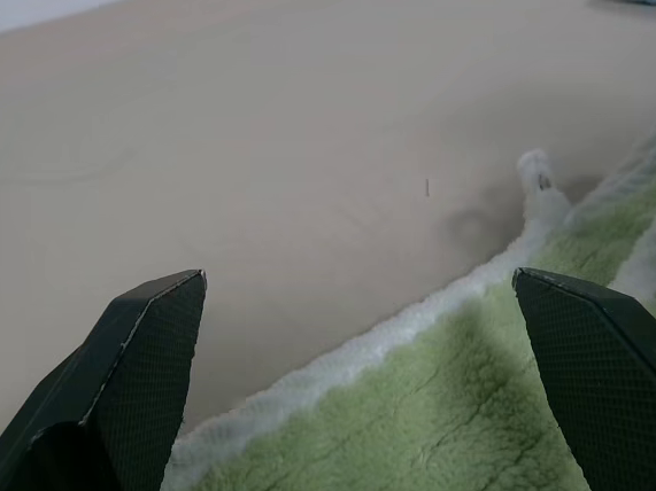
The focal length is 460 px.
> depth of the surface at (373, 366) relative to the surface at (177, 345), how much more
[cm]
2.5 cm
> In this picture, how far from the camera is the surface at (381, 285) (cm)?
14.7 cm
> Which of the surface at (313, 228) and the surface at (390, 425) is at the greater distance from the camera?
the surface at (313, 228)
